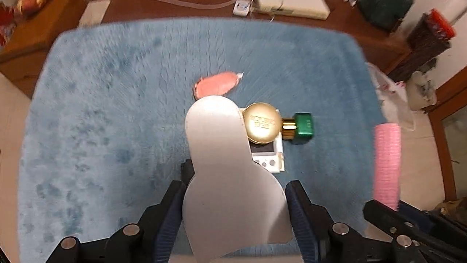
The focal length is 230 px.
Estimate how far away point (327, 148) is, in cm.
32.2
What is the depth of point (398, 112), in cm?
107.6
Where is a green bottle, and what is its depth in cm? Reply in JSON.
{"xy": [301, 127], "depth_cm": 29.2}
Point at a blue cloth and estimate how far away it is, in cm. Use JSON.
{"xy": [105, 121], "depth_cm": 29.8}
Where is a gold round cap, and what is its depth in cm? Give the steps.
Position in the image: (262, 123)
Opposite edges: (258, 102), (268, 143)
Apparent size = √((268 − 258)² + (143 − 102)²) = 42 px
Actual size ≈ 5.3 cm
Depth = focal length × actual size / apparent size = 230 × 5.3 / 42 = 29.0 cm
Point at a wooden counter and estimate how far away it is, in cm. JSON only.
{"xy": [151, 10], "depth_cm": 78.3}
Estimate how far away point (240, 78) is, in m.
0.34
